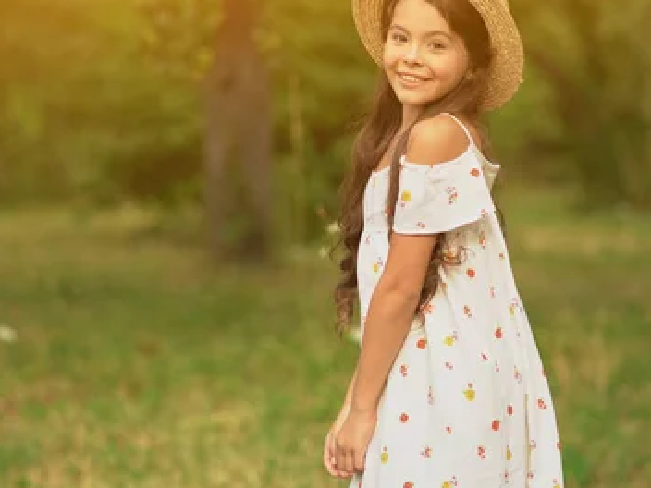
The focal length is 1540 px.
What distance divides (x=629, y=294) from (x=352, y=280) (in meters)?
9.05

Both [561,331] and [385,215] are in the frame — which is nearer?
[385,215]

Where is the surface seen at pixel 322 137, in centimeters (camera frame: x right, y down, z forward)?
(-3, -114, 1656)

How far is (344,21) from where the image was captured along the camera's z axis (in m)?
15.6

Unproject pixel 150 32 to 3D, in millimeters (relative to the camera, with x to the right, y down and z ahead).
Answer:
(-1075, -1303, 9442)

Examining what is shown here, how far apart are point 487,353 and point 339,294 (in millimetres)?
467

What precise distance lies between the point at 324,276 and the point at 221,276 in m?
0.94

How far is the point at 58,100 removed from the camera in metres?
25.0

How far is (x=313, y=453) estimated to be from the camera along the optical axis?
265 inches

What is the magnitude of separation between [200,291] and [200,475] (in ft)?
20.0

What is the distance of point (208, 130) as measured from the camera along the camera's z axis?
1368cm

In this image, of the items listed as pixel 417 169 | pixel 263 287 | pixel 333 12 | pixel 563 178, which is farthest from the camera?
pixel 563 178

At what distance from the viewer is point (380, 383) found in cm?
356

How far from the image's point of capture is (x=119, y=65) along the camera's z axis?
17.8m

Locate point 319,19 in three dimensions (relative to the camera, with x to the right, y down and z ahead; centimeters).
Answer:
(-7, -227, 1553)

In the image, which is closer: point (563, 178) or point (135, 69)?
point (135, 69)

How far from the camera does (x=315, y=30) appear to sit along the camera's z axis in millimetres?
15588

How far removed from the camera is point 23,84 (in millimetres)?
24922

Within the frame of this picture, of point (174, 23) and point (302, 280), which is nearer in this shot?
point (174, 23)

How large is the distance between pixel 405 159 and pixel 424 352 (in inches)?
17.6

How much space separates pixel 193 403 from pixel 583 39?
65.1ft

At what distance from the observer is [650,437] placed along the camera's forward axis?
7005 mm

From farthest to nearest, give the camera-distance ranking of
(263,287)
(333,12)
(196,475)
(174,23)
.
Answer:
(333,12) > (263,287) > (174,23) > (196,475)
